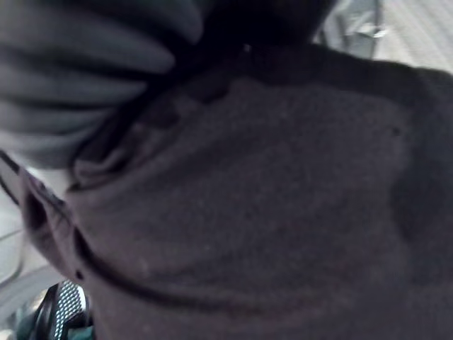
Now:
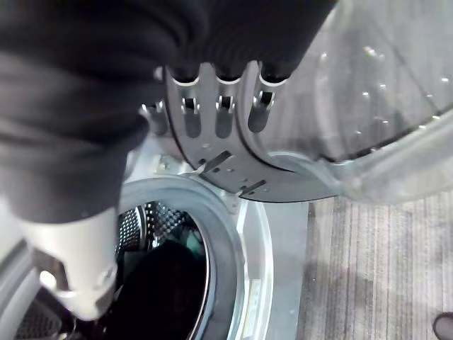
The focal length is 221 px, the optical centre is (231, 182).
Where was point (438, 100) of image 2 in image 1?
out of view
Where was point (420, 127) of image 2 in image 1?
out of view
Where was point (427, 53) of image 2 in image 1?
out of view
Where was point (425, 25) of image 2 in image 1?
out of view
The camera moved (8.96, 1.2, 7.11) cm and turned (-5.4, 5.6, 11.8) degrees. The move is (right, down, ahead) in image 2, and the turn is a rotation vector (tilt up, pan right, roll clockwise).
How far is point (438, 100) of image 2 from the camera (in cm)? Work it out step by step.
Same point in image 1: out of view, so can't triangulate
Estimated depth ≈ 4.9 cm
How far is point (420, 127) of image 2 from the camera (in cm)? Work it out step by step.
Same point in image 1: out of view, so can't triangulate
Estimated depth ≈ 5.2 cm
